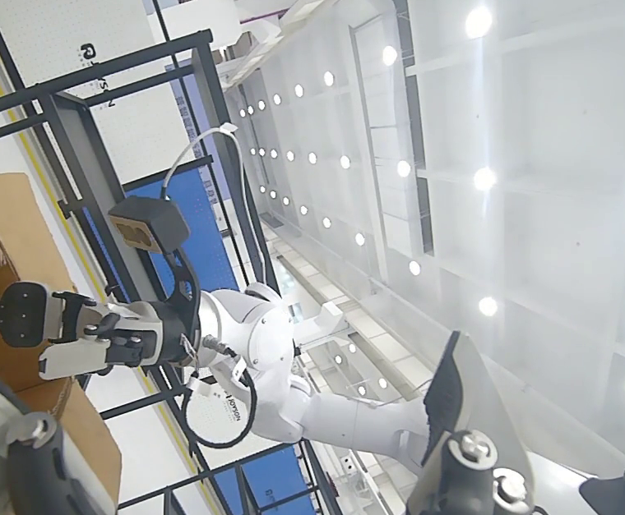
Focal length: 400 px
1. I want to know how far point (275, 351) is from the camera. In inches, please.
about 16.7 in
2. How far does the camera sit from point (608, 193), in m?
about 4.223 m
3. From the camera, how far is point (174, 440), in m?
about 3.071 m
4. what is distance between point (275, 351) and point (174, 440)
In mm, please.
about 3225 mm
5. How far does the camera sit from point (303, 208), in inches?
about 302.5 in
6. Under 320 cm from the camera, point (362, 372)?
no
